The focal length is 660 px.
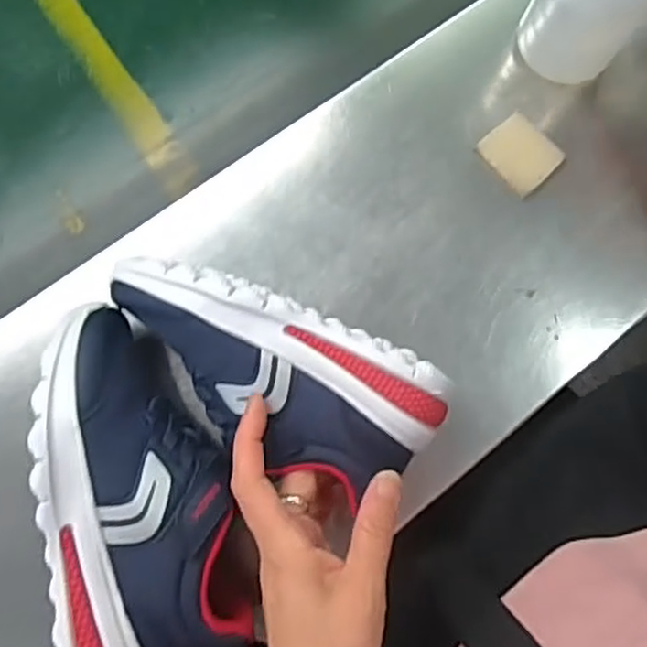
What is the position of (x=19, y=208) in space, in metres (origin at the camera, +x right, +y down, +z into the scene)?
(-0.234, -0.095, 0.524)

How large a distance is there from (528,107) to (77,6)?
38.2cm

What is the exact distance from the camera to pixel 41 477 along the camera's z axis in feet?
1.248

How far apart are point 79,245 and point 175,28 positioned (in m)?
0.193

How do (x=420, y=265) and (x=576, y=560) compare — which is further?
(x=420, y=265)

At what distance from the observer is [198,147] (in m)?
0.511

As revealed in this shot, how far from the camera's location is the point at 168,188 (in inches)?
19.87

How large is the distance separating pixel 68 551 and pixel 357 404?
164 mm

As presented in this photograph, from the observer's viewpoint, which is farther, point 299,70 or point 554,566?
point 299,70

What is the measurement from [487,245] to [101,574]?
11.93 inches

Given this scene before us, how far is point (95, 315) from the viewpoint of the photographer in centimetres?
42.0

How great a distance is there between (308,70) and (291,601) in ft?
1.232

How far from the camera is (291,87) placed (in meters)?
0.517

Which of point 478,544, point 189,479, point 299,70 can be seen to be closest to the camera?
point 189,479

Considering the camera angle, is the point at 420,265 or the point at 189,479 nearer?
the point at 189,479

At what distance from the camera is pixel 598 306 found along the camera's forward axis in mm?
465

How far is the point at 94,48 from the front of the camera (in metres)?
0.517

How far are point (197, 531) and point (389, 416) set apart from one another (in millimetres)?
119

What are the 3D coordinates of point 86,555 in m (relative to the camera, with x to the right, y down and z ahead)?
(-0.119, 0.111, 0.388)

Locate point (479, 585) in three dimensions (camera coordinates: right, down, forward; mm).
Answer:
(98, 151, 443)

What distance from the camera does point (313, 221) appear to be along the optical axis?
1.563ft

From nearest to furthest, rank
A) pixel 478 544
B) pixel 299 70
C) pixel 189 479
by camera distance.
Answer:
pixel 189 479 → pixel 478 544 → pixel 299 70

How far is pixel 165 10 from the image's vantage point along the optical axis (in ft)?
1.707
